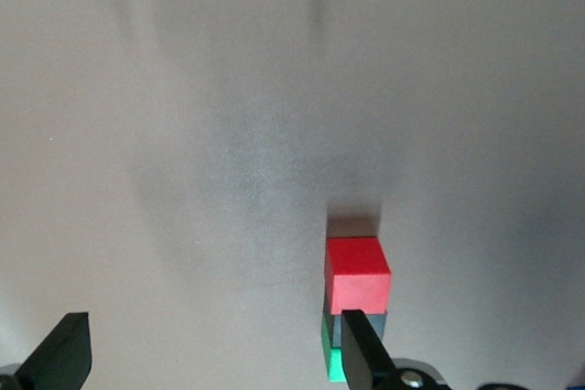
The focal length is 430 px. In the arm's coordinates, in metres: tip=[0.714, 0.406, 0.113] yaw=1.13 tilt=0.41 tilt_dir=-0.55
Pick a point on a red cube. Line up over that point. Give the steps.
Red cube: at (358, 274)
Spot straight below the gripper: (232, 166)
Error right in the image ≈ 0.077 m
Error up in the image ≈ -0.054 m
Image right, in the arm's axes = (cos(yaw), sin(yaw)) = (cos(1.13), sin(1.13)) = (0.427, 0.904)
Image up, in the arm's axes = (-sin(yaw), cos(yaw)) = (-0.904, 0.427)
Move = error right · image right + error up · image up = 0.077 · (0.427, 0.904) + (-0.054) · (-0.904, 0.427) = (0.082, 0.047) m
New position = tip + move = (0.714, 0.406) + (0.082, 0.047) = (0.796, 0.453) m
Distance to move = √(0.082² + 0.047²) = 0.095 m
Lined up already (within 0.02 m)? 0.095 ≥ 0.02, so no
